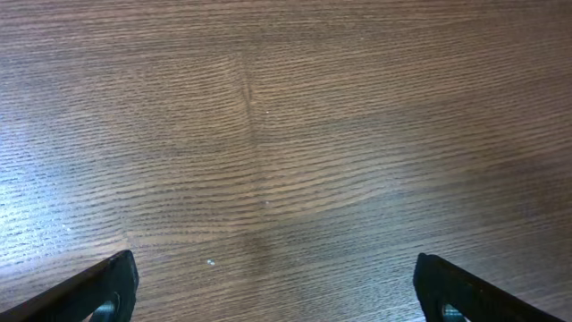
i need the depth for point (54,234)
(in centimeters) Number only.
14.8
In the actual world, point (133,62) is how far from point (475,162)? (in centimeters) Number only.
22.3
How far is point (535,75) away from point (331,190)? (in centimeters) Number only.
17.7
